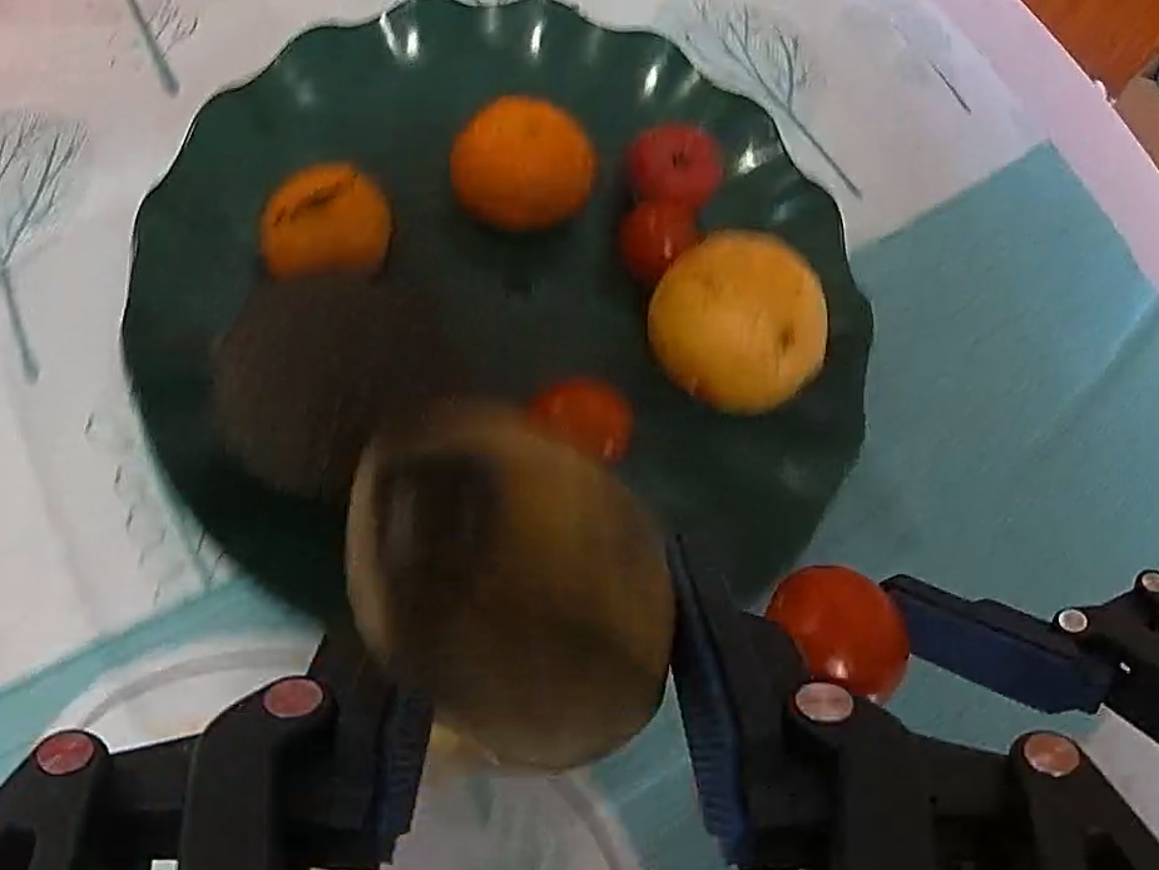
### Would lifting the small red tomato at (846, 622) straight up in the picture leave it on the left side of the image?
No

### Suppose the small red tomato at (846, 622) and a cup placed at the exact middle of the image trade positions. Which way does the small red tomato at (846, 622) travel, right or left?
Left

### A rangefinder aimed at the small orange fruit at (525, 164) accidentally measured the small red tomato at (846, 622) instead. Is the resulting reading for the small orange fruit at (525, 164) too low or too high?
Too low

